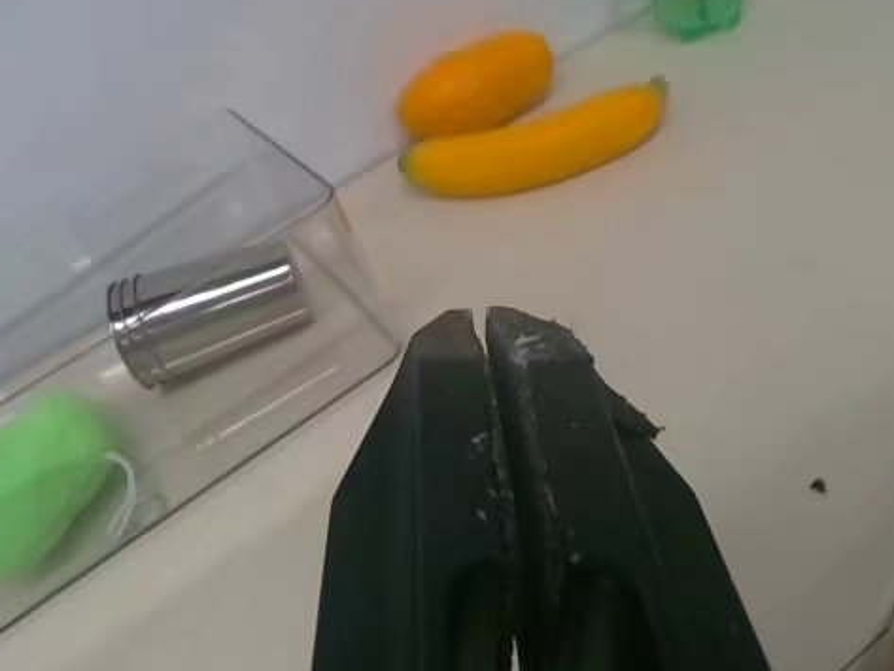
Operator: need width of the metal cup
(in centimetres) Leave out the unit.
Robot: 5.0
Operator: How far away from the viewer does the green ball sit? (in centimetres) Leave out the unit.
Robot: 30.9
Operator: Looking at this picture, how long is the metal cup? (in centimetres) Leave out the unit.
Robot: 9.6
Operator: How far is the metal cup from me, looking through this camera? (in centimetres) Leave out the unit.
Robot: 37.1
